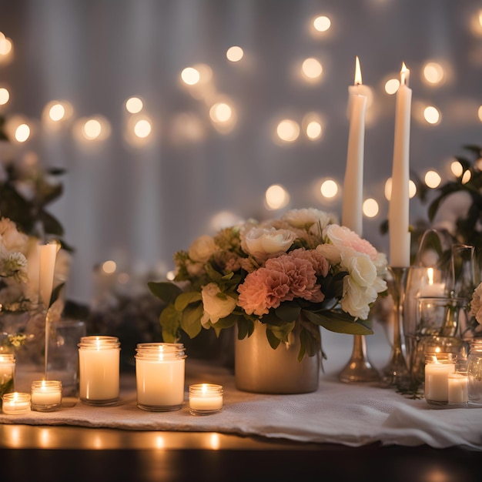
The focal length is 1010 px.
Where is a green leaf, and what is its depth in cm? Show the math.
Pixel: (339, 323)
Edges: (304, 313), (373, 331)
Span in pixels = √((373 - 304)² + (331 - 313)²) = 71 px
Actual span ≈ 8.5 cm
Distance = focal length · actual span / span in pixels = 1010 · 8.5 / 71 = 120.9 cm
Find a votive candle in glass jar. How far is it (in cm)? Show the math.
Pixel: (98, 369)
Edges: (98, 404), (99, 336)
Span in pixels = √((99 - 98)² + (404 - 336)²) = 68 px
Actual span ≈ 8.1 cm
Distance = focal length · actual span / span in pixels = 1010 · 8.1 / 68 = 120.3 cm
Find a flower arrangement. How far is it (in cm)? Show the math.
Pixel: (275, 280)
Edges: (152, 292), (386, 269)
Span in pixels = √((386 - 152)² + (292 - 269)²) = 235 px
Actual span ≈ 28.5 cm
Distance = focal length · actual span / span in pixels = 1010 · 28.5 / 235 = 122.5 cm
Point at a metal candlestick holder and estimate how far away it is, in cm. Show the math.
Pixel: (398, 345)
Edges: (395, 383), (399, 268)
Span in pixels = √((399 - 395)² + (383 - 268)²) = 115 px
Actual span ≈ 15.4 cm
Distance = focal length · actual span / span in pixels = 1010 · 15.4 / 115 = 135.3 cm
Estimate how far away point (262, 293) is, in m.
1.18
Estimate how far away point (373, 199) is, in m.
1.65
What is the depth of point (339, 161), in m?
1.66
